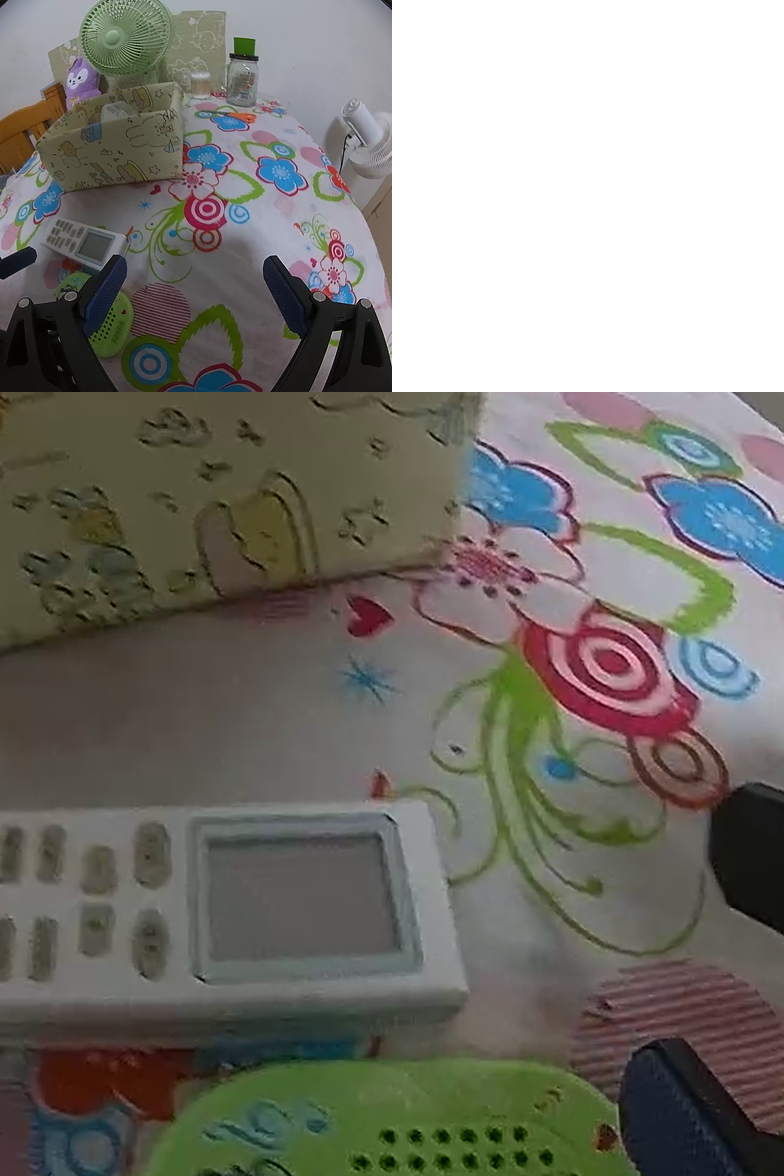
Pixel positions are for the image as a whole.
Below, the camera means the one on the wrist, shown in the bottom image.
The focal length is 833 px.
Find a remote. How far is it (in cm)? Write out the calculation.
Position in the image: (138, 917)
Endpoints: (133, 808), (138, 1045)
Size in pixels = √((138 - 133)² + (1045 - 808)²) = 237 px
Actual size ≈ 4.6 cm
Distance from the camera = focal length · actual size / size in pixels = 833 · 4.6 / 237 = 16.2 cm
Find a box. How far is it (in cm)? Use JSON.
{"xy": [70, 416], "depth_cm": 16.7}
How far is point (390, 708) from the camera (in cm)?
21.2
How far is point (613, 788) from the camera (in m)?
0.198
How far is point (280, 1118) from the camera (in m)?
0.137
